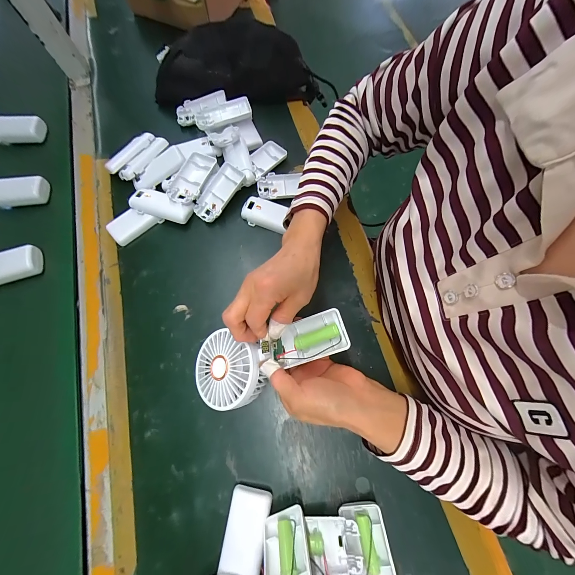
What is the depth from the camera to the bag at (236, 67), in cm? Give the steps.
Edge pixels: (155, 89), (318, 85)
True size across the view ≈ 29.1 cm
Size in pixels = √((318 - 155)² + (89 - 85)²) = 163 px
Focal length ≈ 260 px
Depth = focal length · true size / size in pixels = 260 · 29.1 / 163 = 46.4 cm
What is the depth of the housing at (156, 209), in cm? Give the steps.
Edge pixels: (130, 196), (191, 216)
True size across the view ≈ 9.9 cm
Size in pixels = √((191 - 130)² + (216 - 196)²) = 64 px
Depth = focal length · true size / size in pixels = 260 · 9.9 / 64 = 40.2 cm
